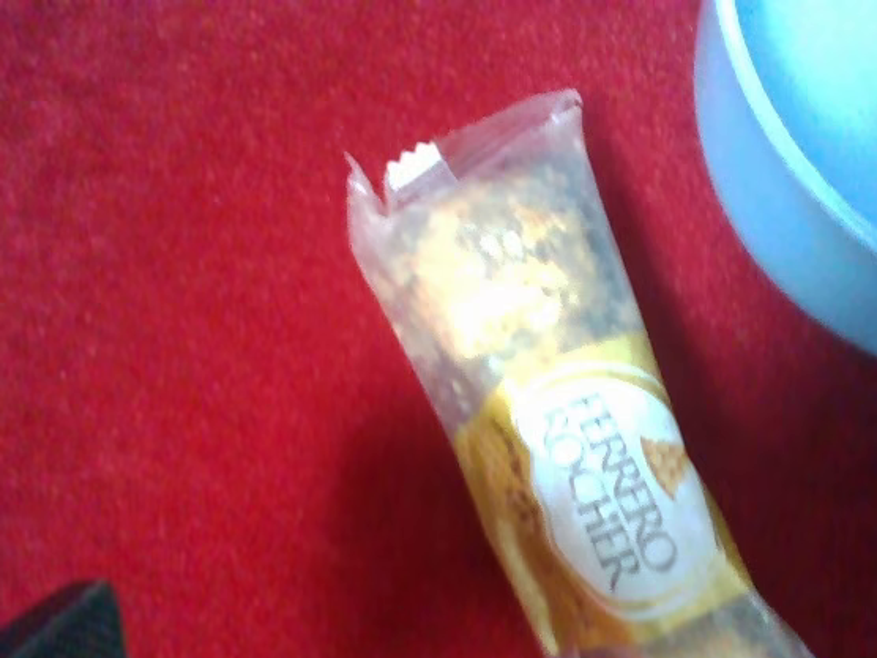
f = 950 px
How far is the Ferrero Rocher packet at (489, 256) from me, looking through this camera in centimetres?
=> ~14.9 centimeters
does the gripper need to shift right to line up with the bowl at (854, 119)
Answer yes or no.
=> yes
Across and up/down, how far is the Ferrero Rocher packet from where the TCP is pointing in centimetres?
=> left: 0.7 centimeters, then up: 3.6 centimeters
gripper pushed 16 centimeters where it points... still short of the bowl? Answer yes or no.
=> no
